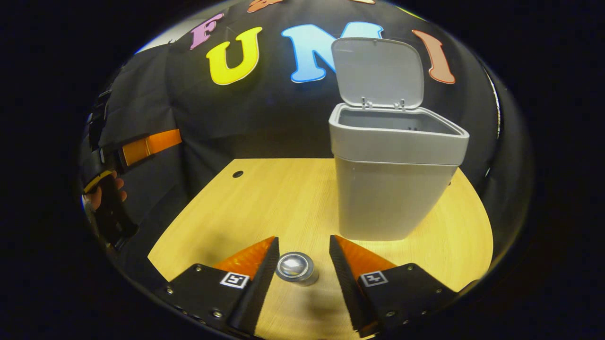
Is the surface at (396,192) set back farther from the camera than the surface at (196,165)?
Answer:
no
Verify: the surface at (324,121) has smaller depth from the camera than the surface at (380,242).
Answer:
no
What's the camera depth reading for the pale wooden tabletop at pixel (264,198)? Round it. Say it as you would aloud.
Answer:
nineteen inches
Work out how far the surface at (176,191) is from the camera's viewpoint. Round it. Say it as you would aloud.
Answer:
thirty inches
Looking at this photo, what's the depth of the surface at (310,60)? Round it. Say it as you would aloud.
Answer:
fourteen inches
